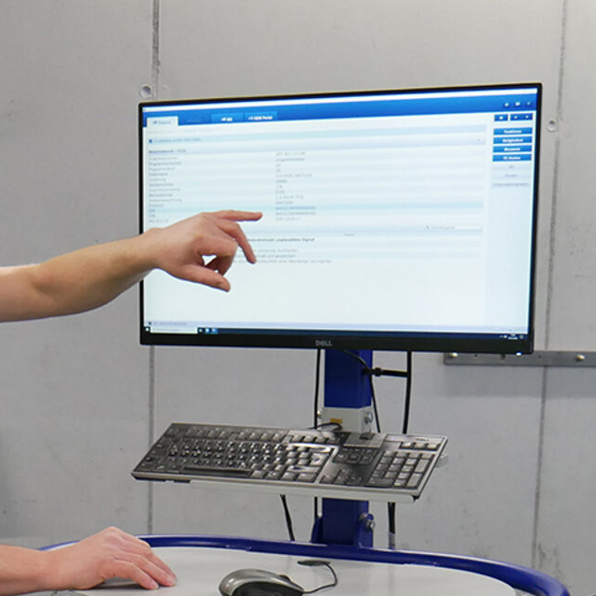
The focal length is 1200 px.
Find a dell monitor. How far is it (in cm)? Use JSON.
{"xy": [352, 218], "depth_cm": 169.2}
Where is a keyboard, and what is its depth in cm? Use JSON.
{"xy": [295, 460], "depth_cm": 164.6}
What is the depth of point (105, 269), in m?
1.754
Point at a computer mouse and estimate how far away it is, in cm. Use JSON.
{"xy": [258, 588], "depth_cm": 144.9}
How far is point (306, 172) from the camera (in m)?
1.701
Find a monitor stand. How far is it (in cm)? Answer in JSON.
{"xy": [350, 418], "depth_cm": 174.7}
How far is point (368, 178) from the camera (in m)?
1.677
